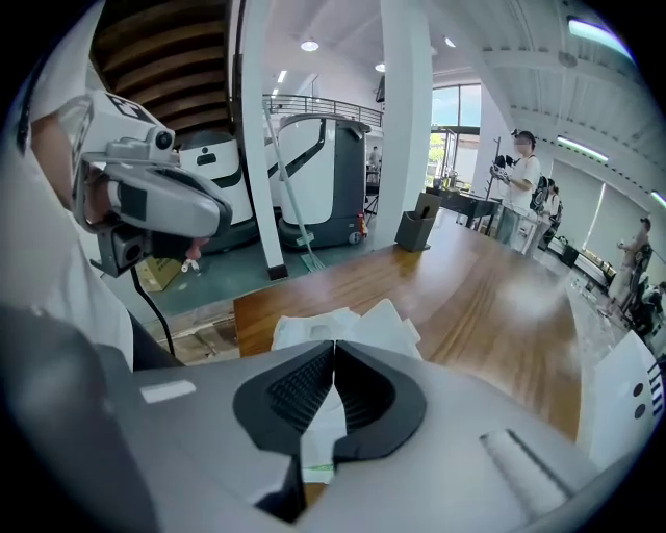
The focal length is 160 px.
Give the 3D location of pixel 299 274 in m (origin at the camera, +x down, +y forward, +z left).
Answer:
(0.073, 1.006, 0.234)

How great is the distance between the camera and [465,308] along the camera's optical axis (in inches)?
9.61

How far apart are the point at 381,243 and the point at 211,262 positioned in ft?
4.658

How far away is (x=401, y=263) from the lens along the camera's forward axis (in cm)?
37.4

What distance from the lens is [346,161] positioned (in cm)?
103.7

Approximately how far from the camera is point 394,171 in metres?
0.883

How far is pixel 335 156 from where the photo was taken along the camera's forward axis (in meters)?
0.990

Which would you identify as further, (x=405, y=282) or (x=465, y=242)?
(x=465, y=242)

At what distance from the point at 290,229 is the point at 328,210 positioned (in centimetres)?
32.5

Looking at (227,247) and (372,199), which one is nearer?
(227,247)

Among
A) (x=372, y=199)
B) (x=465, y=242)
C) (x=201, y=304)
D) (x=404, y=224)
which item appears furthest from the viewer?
(x=372, y=199)

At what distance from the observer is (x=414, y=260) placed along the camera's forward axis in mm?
386

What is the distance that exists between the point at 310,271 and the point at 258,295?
2.416 feet

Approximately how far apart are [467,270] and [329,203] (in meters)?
1.005

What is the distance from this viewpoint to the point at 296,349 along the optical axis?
8.2 cm

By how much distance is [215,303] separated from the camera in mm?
781

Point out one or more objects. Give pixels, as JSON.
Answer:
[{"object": "pack", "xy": [343, 323]}, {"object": "thin white wet wipe", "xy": [325, 422]}]

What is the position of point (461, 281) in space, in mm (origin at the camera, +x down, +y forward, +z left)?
(44, 310, -298)
